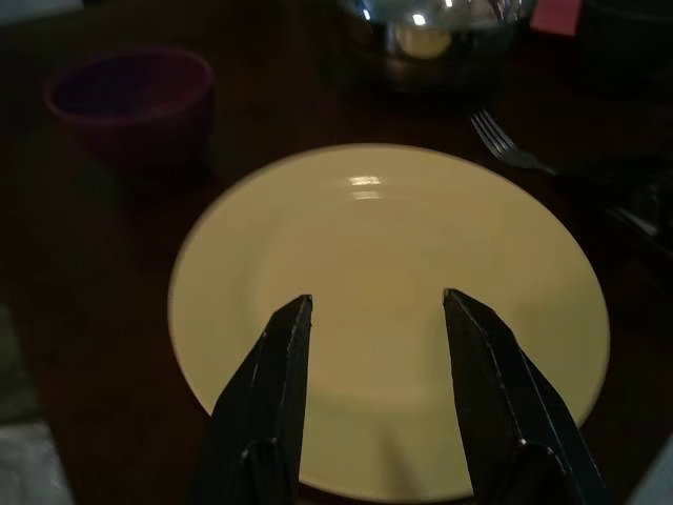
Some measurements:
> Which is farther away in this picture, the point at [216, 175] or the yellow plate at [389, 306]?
point at [216, 175]
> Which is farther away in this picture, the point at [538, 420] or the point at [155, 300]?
point at [155, 300]
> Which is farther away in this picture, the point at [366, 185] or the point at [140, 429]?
point at [366, 185]
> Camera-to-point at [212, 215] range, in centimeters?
25.3
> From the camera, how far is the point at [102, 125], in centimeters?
24.3
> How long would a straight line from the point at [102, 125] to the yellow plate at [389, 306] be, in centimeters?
19.0
